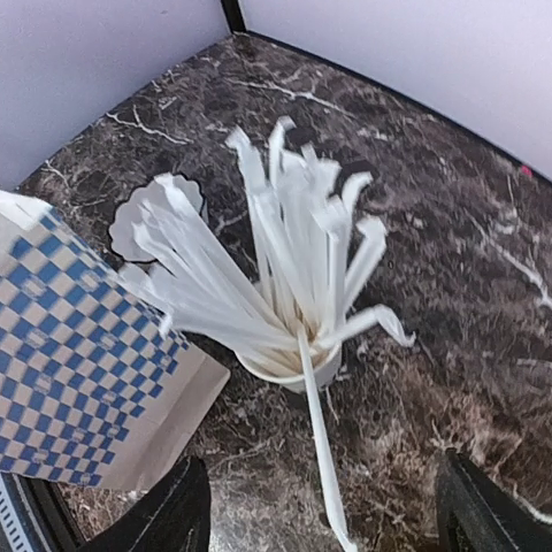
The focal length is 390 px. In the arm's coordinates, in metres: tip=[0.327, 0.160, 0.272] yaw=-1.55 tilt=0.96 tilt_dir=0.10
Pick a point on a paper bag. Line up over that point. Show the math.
Paper bag: pixel (84, 396)
Where the gripper would land: (360, 476)
Error right in the image ≈ -0.175 m
Error up in the image ≈ 0.039 m
Image right, in the arm's axes = (cos(yaw), sin(yaw)) = (cos(-1.55), sin(-1.55)) = (0.021, -1.000)
Image up, in the arm's axes = (-sin(yaw), cos(yaw)) = (1.000, 0.021)
Move = error right × image right + error up × image up = -0.175 × (0.021, -1.000) + 0.039 × (1.000, 0.021) = (0.035, 0.176) m
New position = tip + move = (0.327, 0.160) + (0.035, 0.176) = (0.362, 0.336) m
Length of the move = √(0.035² + 0.176²) = 0.179 m
Already lined up (within 0.02 m)? 0.179 ≥ 0.02, so no
